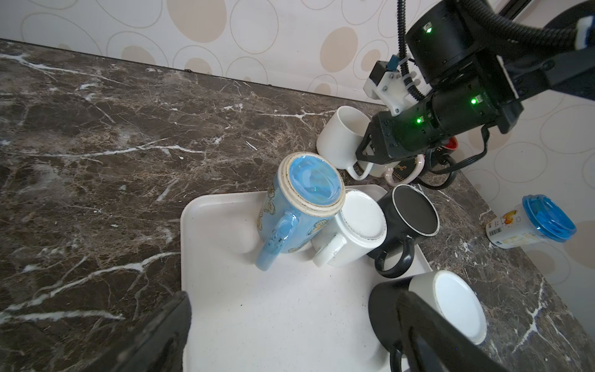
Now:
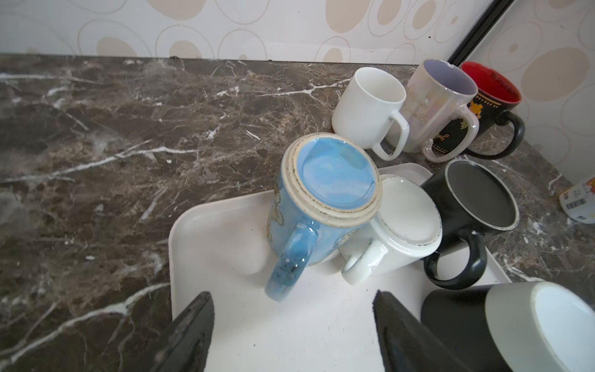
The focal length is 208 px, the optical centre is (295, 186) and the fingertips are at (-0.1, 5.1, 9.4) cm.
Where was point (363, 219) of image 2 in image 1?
[329, 212]
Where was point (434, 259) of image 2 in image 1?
[383, 257]
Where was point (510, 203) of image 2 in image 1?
[435, 219]
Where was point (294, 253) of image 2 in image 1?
[281, 231]
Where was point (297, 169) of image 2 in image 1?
[288, 174]
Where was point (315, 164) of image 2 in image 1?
[301, 172]
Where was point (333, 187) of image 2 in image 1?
[312, 189]
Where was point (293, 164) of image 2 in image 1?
[286, 170]
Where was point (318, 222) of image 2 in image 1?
[300, 211]
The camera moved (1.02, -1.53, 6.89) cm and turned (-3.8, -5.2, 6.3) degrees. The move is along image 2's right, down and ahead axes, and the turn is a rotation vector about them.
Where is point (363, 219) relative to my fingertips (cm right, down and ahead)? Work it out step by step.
In image 1: (329, 212)
Lens distortion: small
Without the rotation = (329, 212) rotated by (3.8, 5.2, -6.3) degrees = (350, 193)
Parallax in y = 193 - 219 = -26 px
Pixels from centre = 193 - 186 = 7 px
Depth = (focal length * move down - pixels from centre * move ahead) / parallax = (208 * (-1.53) - 7 * 6.89) / (-26) = (-318.24 - 48.23) / (-26) = -366.47 / (-26) = 14.1 cm
Right of the camera = (x - centre x) * depth / focal length = (363 - 295) * 14.1 / 208 = 4.6 cm
Down from the camera = (y - centre y) * depth / focal length = (219 - 186) * 14.1 / 208 = 2.2 cm
From the fingertips = (right, down, depth) - fingertips = (4.6, 2.2, 14.1) - (-0.1, 5.1, 9.4) = (4.7, -2.9, 4.7) cm
Between the fingers? no
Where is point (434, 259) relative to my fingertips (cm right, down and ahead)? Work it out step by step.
In image 1: (383, 257)
Lens distortion: small
Without the rotation = (383, 257) rotated by (3.8, 5.2, -6.3) degrees = (411, 233)
Parallax in y = 233 - 259 = -26 px
Pixels from centre = 233 - 186 = 47 px
Depth = (focal length * move down - pixels from centre * move ahead) / parallax = (208 * (-1.53) - 47 * 6.89) / (-26) = (-318.24 - 323.83) / (-26) = -642.07 / (-26) = 24.7 cm
Right of the camera ~ 16.6 cm
Down from the camera ~ 8.0 cm
From the fingertips = (right, down, depth) - fingertips = (16.6, 8.0, 24.7) - (-0.1, 5.1, 9.4) = (16.7, 2.9, 15.3) cm
Between the fingers? no
